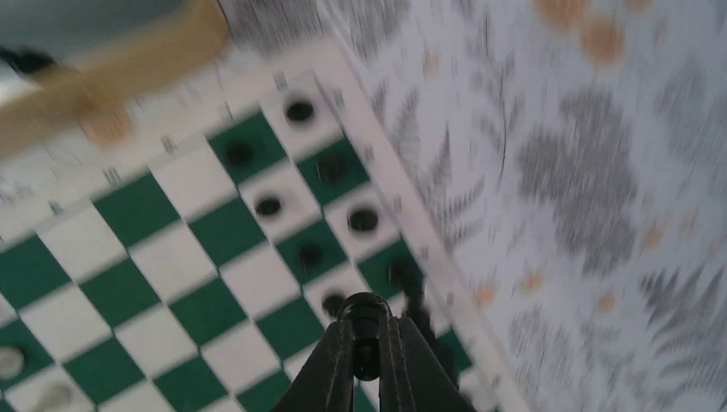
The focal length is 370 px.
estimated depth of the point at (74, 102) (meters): 0.187
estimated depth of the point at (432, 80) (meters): 0.227
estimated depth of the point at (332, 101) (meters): 0.221
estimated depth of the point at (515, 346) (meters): 0.261
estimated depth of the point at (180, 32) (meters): 0.167
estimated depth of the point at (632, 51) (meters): 0.241
